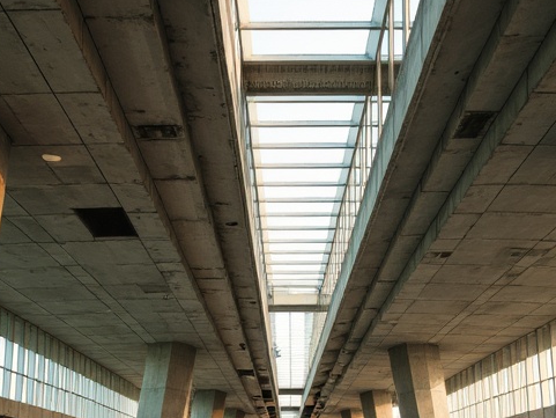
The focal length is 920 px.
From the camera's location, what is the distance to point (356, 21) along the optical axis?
21.7 meters

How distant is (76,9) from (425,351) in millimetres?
32281

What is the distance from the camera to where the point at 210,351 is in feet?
145

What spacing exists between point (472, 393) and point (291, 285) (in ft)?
50.5

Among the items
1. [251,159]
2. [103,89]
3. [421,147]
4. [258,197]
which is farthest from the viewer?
[258,197]

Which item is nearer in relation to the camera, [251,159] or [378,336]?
[251,159]

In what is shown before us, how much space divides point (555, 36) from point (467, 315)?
79.4 feet

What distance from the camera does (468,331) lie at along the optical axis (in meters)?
41.2

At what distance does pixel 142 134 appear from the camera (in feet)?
58.9

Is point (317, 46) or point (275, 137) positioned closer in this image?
point (317, 46)

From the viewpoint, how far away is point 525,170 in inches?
751

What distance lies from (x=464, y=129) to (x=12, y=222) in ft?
39.4

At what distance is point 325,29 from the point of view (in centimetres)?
2176

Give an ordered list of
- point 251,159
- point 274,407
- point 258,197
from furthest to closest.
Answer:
point 274,407 → point 258,197 → point 251,159

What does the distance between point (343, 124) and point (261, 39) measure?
5.74 meters

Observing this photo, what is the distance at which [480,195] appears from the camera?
67.7ft

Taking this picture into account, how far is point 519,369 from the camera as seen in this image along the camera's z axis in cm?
4721

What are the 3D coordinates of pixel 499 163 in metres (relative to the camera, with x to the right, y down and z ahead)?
(4.45, -0.89, 18.57)

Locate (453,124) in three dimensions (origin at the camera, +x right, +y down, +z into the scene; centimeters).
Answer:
(336, -160, 1772)

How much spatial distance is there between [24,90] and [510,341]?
1457 inches

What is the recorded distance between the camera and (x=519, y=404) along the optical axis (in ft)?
153

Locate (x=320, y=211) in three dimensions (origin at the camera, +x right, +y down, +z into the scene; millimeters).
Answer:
(1687, 113, 36377)

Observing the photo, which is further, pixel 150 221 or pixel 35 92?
pixel 150 221
